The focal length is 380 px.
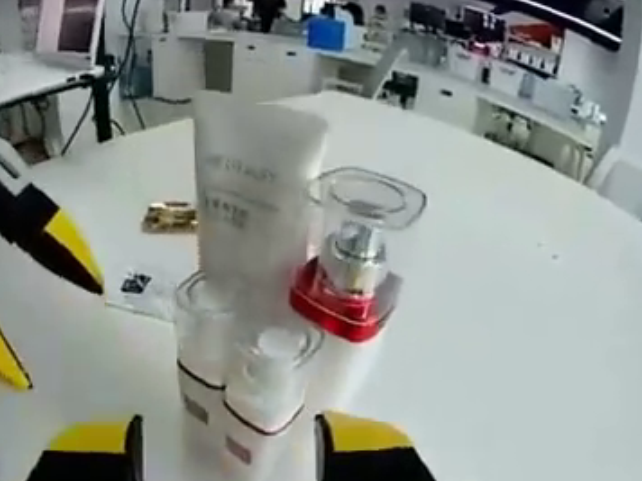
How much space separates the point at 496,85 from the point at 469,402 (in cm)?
285.9

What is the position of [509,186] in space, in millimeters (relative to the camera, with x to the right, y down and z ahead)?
(381, -105, 688)

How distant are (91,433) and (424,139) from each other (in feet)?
2.836

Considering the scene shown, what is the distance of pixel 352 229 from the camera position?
0.129 meters

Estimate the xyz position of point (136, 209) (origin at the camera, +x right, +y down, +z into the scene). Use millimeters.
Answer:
(-210, -37, 399)

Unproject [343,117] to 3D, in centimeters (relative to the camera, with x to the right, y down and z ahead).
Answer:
(6.2, -29.1, 88.2)

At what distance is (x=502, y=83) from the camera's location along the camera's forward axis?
2472 mm

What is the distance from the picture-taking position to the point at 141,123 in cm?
280.2

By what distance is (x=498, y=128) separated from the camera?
3948mm

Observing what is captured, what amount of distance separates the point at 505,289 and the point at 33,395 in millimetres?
451

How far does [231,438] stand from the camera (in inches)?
5.95

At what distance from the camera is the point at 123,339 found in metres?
0.247

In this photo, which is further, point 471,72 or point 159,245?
point 471,72

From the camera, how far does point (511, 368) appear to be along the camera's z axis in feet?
0.959

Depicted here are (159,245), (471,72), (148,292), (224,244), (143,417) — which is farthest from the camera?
(471,72)

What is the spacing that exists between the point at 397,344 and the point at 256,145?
21.8 centimetres

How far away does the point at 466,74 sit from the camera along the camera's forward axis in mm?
2638

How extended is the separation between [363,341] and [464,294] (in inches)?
10.59

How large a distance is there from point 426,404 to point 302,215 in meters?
0.189

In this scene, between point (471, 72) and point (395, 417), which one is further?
point (471, 72)

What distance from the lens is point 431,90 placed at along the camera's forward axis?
2179 millimetres

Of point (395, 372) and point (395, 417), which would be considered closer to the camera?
point (395, 417)

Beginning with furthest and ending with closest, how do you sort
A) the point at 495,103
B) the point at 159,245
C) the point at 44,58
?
the point at 495,103
the point at 44,58
the point at 159,245
